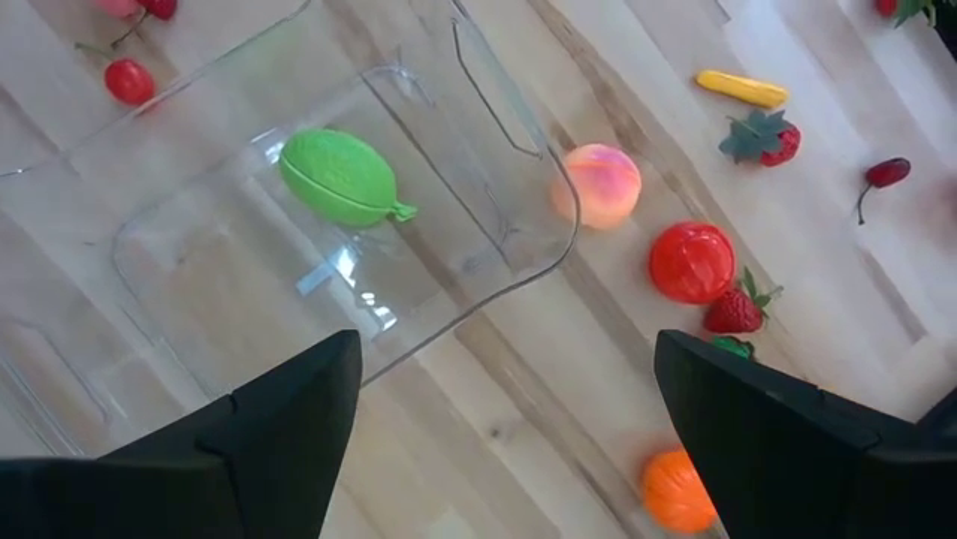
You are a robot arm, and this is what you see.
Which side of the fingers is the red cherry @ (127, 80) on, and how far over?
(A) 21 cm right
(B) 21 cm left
(B) 21 cm left
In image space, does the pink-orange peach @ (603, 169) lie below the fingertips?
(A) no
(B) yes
(A) no
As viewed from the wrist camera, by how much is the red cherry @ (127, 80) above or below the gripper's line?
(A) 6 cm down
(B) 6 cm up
(B) 6 cm up
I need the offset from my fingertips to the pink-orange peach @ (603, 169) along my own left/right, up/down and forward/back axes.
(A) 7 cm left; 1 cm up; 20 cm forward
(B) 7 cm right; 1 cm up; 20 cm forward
(B) 7 cm right; 1 cm up; 20 cm forward
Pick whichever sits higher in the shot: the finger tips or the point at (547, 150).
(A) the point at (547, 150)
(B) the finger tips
(A) the point at (547, 150)
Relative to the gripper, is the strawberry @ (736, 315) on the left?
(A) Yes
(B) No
(B) No
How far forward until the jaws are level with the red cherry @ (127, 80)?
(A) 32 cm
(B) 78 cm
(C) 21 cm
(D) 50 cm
(C) 21 cm
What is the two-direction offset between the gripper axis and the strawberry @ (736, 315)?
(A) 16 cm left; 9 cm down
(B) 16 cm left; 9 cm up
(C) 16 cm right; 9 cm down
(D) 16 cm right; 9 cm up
(C) 16 cm right; 9 cm down
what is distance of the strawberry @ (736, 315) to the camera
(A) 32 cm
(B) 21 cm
(A) 32 cm
